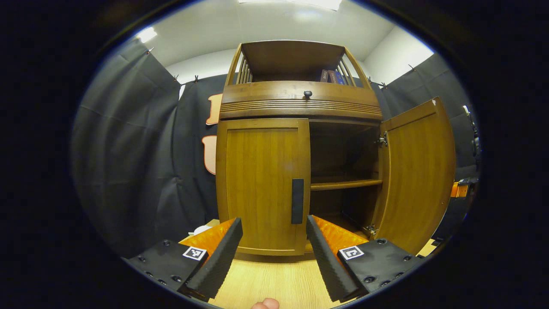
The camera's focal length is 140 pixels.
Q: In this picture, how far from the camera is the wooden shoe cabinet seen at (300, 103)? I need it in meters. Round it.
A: Approximately 0.39 m.
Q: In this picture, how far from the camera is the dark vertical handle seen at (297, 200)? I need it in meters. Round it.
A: Approximately 0.34 m.
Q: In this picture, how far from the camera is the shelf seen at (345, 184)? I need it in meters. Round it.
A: Approximately 0.37 m.
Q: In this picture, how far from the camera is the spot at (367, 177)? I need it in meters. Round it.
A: Approximately 0.45 m.
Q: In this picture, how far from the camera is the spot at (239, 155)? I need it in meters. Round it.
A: Approximately 0.39 m.
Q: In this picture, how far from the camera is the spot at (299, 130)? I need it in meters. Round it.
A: Approximately 0.39 m.
